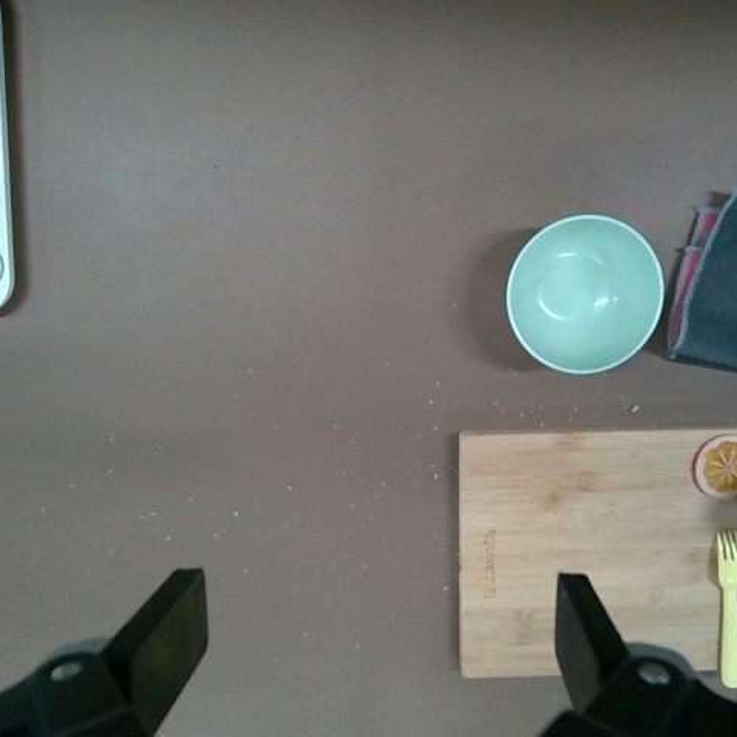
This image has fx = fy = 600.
(1) gripper to the orange slice near column 727, row 461: go left or go right? Answer in JSON.
Solution: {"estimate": "right"}
(2) Is the wooden cutting board near column 608, row 505 inside 0.2 m of the manipulator's finger tips? Answer in JSON.
Solution: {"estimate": false}
(3) please estimate depth for the orange slice near column 727, row 461
In metres, please. Answer in JSON.
Solution: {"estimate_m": 0.512}
